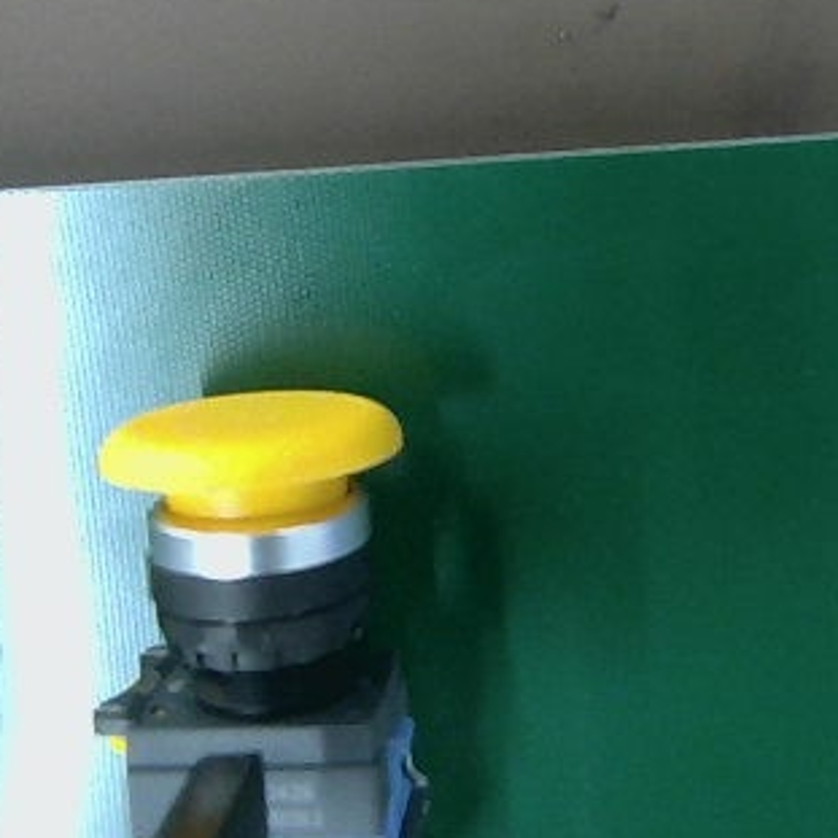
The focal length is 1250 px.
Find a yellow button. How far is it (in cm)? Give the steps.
Pixel: (238, 459)
Endpoints: (101, 458), (392, 458)
Span in pixels = 392 - 101 = 291 px
Physical span ≈ 3.9 cm
Distance from the camera = focal length × physical span / span in pixels = 1250 × 3.9 / 291 = 16.8 cm
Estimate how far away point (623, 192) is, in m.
0.185
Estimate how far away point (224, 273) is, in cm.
18.7
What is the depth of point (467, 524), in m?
0.189
